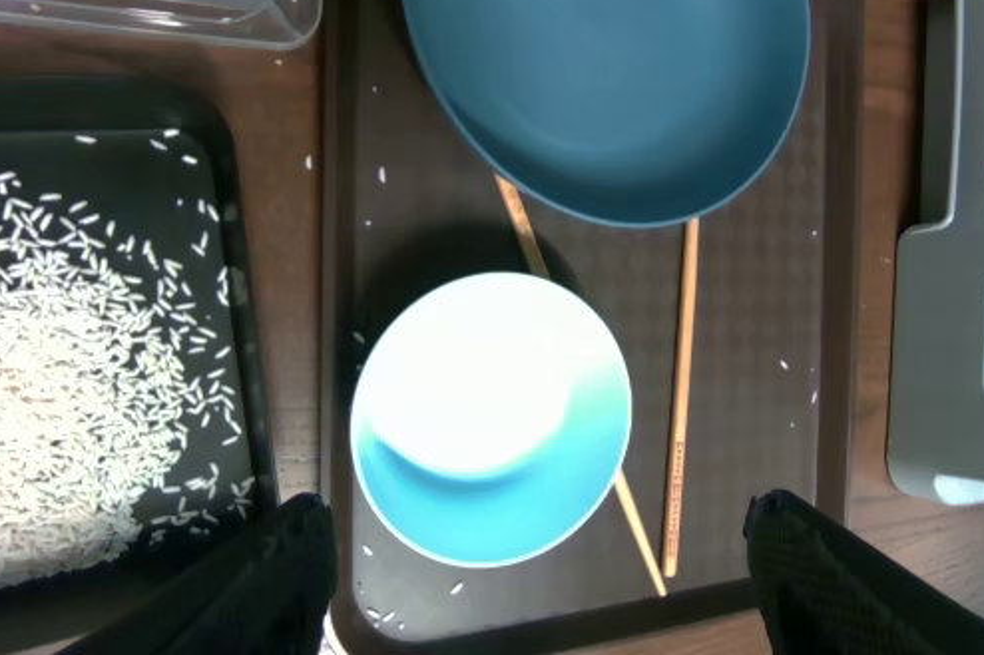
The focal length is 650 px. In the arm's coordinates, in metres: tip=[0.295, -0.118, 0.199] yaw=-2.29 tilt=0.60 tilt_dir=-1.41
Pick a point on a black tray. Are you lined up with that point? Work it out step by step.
Black tray: pixel (2, 124)
Where the gripper would land if it went straight down: (358, 383)
Error right in the image: about -0.123 m
Error up in the image: about 0.095 m
Image right, in the arm's axes = (cos(yaw), sin(yaw)) = (cos(-2.29), sin(-2.29)) = (-0.659, -0.752)
Image up, in the arm's axes = (-sin(yaw), cos(yaw)) = (0.752, -0.659)
Move = error right * image right + error up * image up = -0.123 * (-0.659, -0.752) + 0.095 * (0.752, -0.659) = (0.152, 0.030) m
Goal = tip + move = (0.295, -0.118) + (0.152, 0.030) = (0.447, -0.088) m
Length of the move = sqrt(0.152^2 + 0.030^2) = 0.155 m
Lined up (within 0.02 m)? 0.155 >= 0.02, so no
